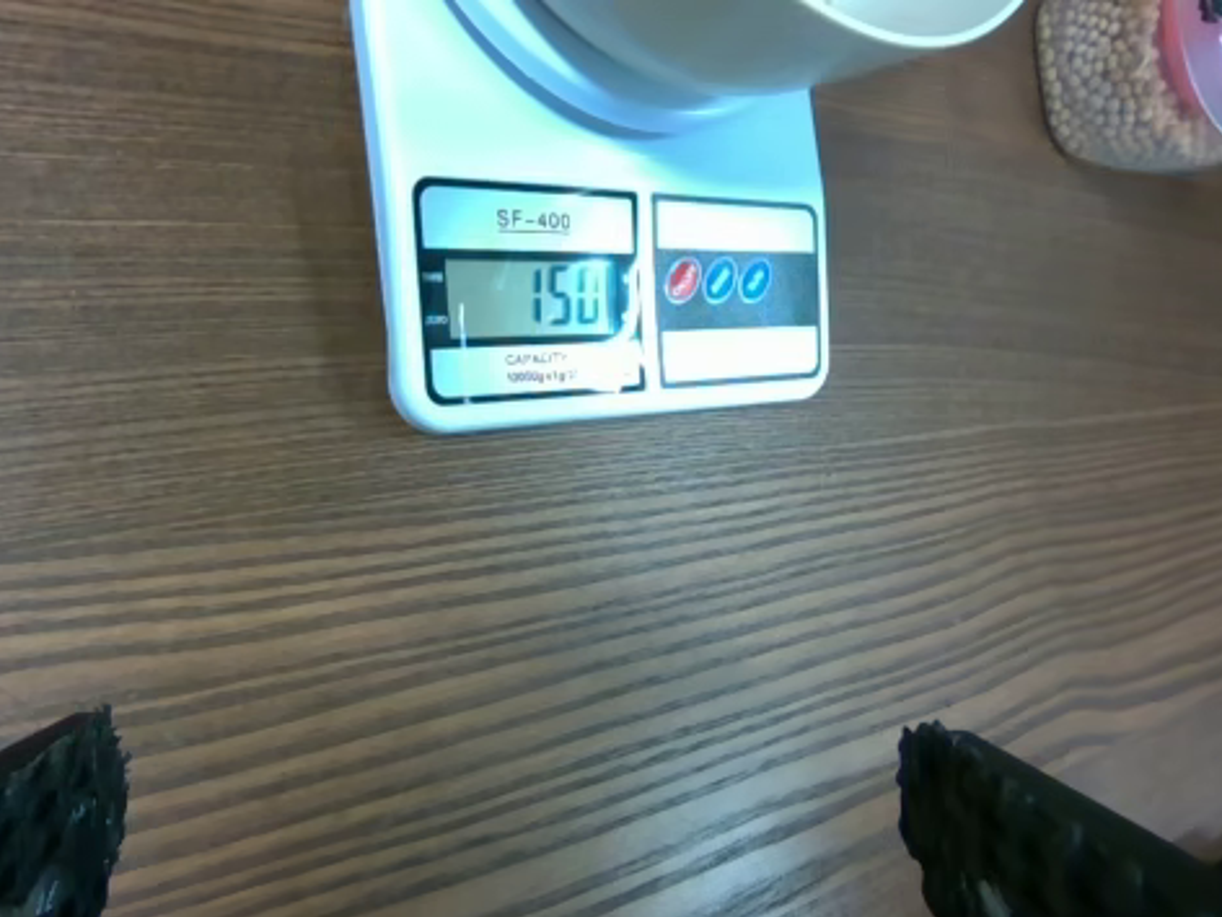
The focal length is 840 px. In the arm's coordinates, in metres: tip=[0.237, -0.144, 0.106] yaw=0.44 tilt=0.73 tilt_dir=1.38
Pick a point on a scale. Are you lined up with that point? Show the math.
Scale: pixel (601, 203)
Going straight down, the gripper lands at: (290, 658)
Error right in the image ≈ 0.074 m
Error up in the image ≈ 0.121 m
Image right, in the arm's axes = (cos(yaw), sin(yaw)) = (cos(0.44), sin(0.44)) = (0.905, 0.426)
Image up, in the arm's axes = (-sin(yaw), cos(yaw)) = (-0.426, 0.905)
Move = error right × image right + error up × image up = 0.074 × (0.905, 0.426) + 0.121 × (-0.426, 0.905) = (0.015, 0.141) m
New position = tip + move = (0.237, -0.144) + (0.015, 0.141) = (0.252, -0.003) m
Distance to move = √(0.015² + 0.141²) = 0.142 m
Lined up (within 0.02 m)? 0.142 ≥ 0.02, so no
